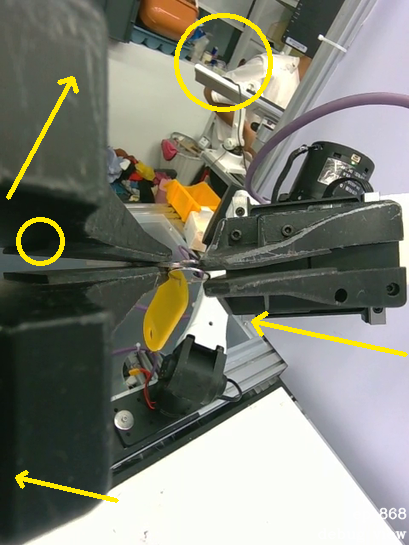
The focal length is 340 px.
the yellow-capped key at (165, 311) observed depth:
154mm.
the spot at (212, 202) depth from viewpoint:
1033mm.
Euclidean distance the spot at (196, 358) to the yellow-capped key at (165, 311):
321mm.
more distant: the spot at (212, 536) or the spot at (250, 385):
The spot at (250, 385).
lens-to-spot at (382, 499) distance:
601mm.
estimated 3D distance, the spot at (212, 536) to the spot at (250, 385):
261mm.
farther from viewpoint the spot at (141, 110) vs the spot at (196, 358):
The spot at (141, 110).
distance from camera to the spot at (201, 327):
483mm.
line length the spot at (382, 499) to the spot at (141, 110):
2509mm.
